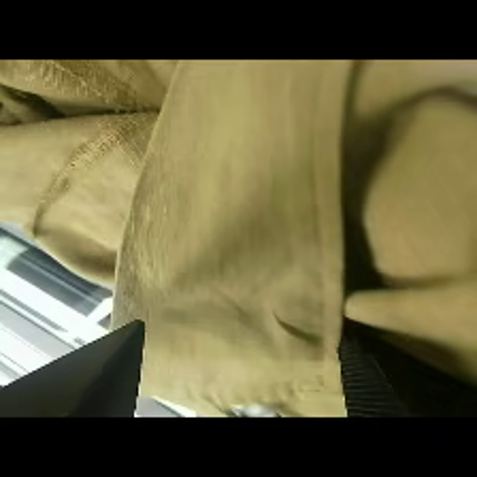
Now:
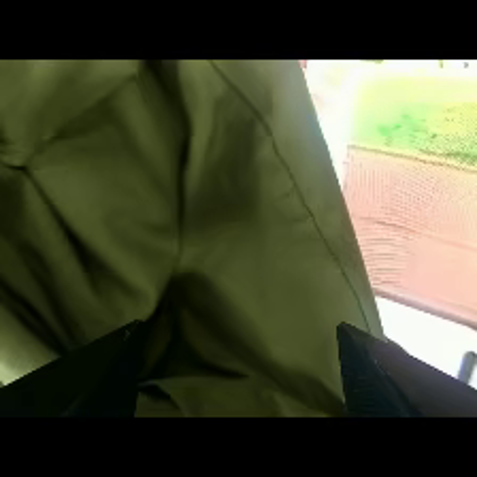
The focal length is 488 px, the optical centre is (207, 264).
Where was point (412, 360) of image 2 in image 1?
on the gripper
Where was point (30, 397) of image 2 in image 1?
on the gripper
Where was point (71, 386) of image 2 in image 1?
on the gripper
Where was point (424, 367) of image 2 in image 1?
on the gripper
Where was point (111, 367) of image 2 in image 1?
on the gripper
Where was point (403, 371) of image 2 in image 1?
on the gripper
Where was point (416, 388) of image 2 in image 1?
on the gripper
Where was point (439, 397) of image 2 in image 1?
on the gripper
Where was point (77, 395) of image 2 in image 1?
on the gripper
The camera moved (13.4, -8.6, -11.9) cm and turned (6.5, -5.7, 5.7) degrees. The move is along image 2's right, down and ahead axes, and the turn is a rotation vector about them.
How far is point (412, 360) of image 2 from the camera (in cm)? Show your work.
Same point in image 1: it moves with the camera, so can't triangulate
Depth by eye ~ 12.8 cm
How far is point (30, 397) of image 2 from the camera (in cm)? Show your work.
Same point in image 1: it moves with the camera, so can't triangulate
Depth by eye ~ 10.6 cm
